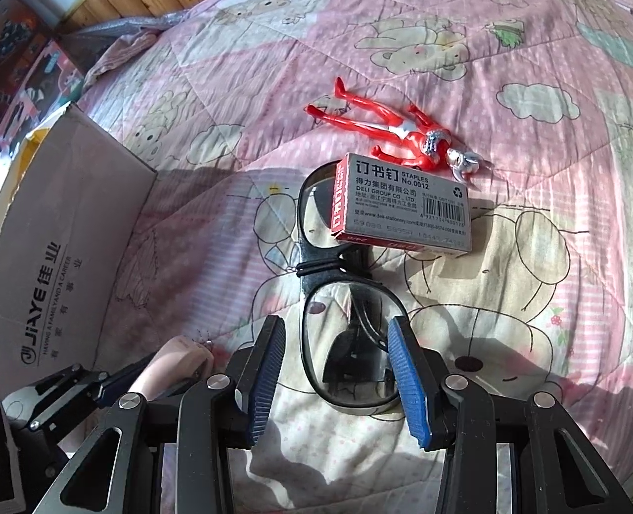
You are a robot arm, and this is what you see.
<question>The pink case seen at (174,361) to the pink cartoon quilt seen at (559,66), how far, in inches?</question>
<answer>around 14.2 inches</answer>
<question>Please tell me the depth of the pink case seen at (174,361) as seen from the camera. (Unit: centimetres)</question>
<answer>around 15.6 centimetres</answer>
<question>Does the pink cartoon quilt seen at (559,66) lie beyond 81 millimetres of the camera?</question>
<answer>yes</answer>
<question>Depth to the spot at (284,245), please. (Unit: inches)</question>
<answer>around 7.4 inches</answer>
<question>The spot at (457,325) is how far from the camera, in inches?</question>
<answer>around 5.4 inches</answer>
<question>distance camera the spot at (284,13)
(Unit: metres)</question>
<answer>around 0.307 metres</answer>
